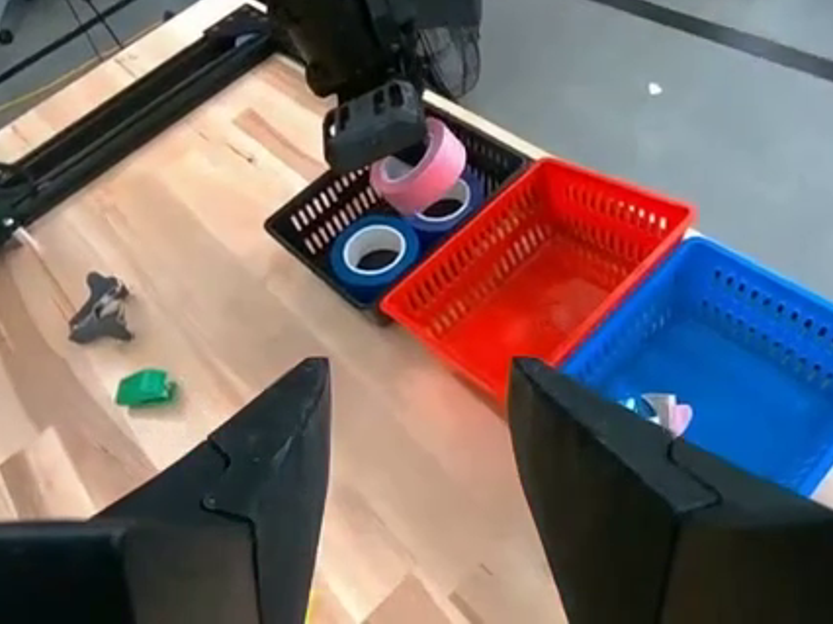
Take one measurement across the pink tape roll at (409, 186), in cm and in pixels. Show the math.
Actual size ≈ 5.9 cm
Edge pixels: (387, 198), (456, 140)
Size in pixels = √((456 − 387)² + (198 − 140)²) = 90 px
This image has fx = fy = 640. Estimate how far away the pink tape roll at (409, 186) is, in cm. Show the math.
Distance from the camera = focal length × actual size / size in pixels = 640 × 5.9 / 90 = 42.0 cm
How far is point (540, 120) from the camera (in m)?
1.73
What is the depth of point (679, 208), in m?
0.35
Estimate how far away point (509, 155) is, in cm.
43.7
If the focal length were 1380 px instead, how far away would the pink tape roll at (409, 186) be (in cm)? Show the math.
Distance from the camera = focal length × actual size / size in pixels = 1380 × 5.9 / 90 = 90.5 cm
